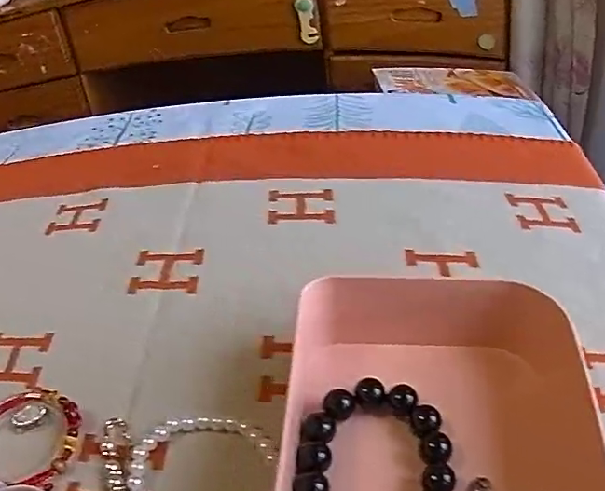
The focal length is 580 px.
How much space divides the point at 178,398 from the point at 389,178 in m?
0.24

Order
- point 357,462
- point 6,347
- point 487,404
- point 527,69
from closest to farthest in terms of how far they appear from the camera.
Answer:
1. point 357,462
2. point 487,404
3. point 6,347
4. point 527,69

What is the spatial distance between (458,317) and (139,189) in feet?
0.91

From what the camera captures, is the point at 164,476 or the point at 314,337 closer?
the point at 164,476

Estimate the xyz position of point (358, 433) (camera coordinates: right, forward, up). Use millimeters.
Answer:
(27, 248, -84)

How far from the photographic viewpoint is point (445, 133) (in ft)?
1.59

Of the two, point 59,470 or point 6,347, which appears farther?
point 6,347

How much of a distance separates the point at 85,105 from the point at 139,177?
0.77m

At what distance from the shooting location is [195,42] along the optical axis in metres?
1.03

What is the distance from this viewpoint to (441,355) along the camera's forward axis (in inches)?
11.20

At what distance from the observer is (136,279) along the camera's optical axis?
0.35 m

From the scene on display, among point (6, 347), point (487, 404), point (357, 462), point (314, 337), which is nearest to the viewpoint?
point (357, 462)

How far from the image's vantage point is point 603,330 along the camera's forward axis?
0.30 meters

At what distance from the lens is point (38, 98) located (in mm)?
1107

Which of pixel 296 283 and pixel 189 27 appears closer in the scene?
pixel 296 283

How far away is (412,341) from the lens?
29.0 centimetres

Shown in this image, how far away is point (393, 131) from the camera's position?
488 millimetres

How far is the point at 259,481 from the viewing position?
0.769 feet

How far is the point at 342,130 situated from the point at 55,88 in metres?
0.84

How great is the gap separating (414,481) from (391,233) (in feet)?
0.59

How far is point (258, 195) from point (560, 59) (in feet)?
2.59

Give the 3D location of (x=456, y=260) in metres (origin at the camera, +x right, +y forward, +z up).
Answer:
(0.096, 0.349, -0.006)

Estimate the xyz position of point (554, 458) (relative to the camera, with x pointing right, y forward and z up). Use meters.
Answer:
(0.117, 0.226, -0.088)
